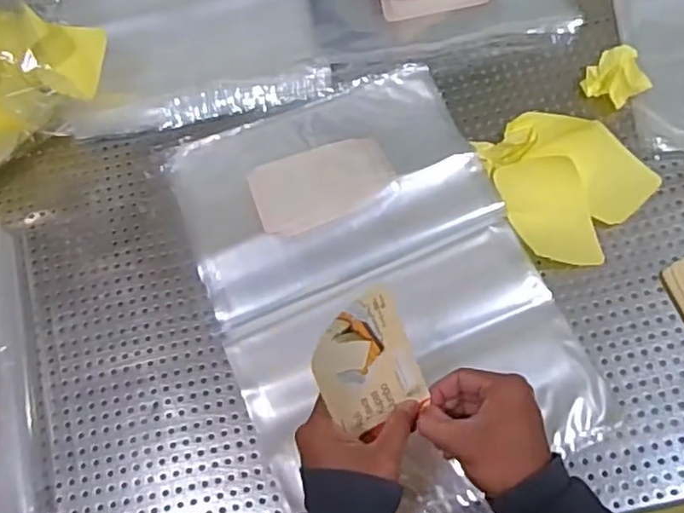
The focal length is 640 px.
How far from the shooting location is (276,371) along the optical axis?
638 millimetres

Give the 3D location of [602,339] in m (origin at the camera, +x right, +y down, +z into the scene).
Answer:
(0.256, 0.082, 0.642)

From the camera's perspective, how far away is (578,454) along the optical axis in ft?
1.952

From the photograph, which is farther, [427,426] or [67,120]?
[67,120]

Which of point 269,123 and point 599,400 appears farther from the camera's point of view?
point 269,123

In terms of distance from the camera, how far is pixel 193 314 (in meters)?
0.667

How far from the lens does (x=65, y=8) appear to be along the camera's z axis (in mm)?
769

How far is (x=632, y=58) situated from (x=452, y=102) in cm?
19.7

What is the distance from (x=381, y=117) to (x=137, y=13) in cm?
33.7

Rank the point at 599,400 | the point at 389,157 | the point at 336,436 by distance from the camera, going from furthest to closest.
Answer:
the point at 389,157, the point at 599,400, the point at 336,436

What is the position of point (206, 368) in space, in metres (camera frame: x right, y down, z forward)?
(-0.138, 0.114, 0.648)

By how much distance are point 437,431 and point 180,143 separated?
0.452 m

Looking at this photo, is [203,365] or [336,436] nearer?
[336,436]

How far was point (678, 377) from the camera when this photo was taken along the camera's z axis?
0.629 meters

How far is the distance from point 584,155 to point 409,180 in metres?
0.186

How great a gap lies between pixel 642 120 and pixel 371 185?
31.0 centimetres

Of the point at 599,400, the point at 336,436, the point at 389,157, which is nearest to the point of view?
the point at 336,436

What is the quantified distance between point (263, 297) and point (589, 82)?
43.3 cm

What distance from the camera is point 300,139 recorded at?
712mm

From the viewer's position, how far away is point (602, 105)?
0.727m

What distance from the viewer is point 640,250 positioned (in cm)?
67.5

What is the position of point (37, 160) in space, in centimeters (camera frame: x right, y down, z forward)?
(-35.4, -11.1, 73.4)

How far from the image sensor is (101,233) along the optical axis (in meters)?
0.706
